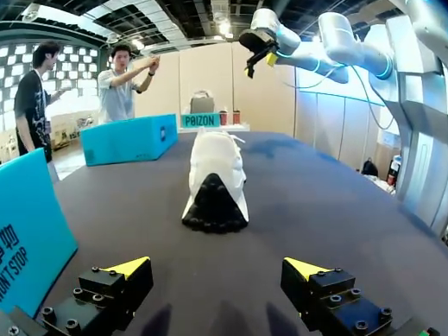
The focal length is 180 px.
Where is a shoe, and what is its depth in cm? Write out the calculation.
Location: (216, 208)
Edges: (213, 233), (227, 133)
Size in pixels = √((227 - 213)² + (233 - 133)²) = 101 px
Actual size ≈ 12.7 cm
Depth = focal length · actual size / size in pixels = 180 · 12.7 / 101 = 22.6 cm
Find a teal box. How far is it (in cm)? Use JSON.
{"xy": [141, 139], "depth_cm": 52.8}
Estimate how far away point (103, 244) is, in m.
0.204
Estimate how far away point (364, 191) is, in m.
0.333
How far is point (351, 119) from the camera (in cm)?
195.4
